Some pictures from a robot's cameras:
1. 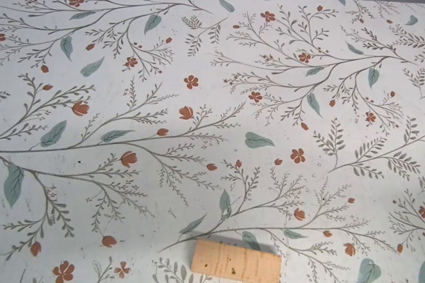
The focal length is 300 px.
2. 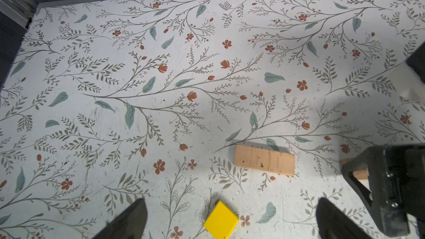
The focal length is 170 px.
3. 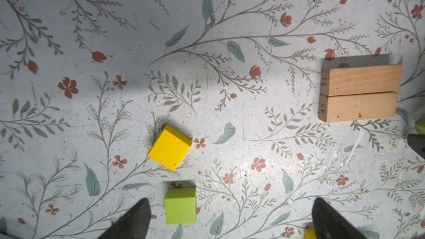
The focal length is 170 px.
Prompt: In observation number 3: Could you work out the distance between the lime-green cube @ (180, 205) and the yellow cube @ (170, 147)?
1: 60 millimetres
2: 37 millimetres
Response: 1

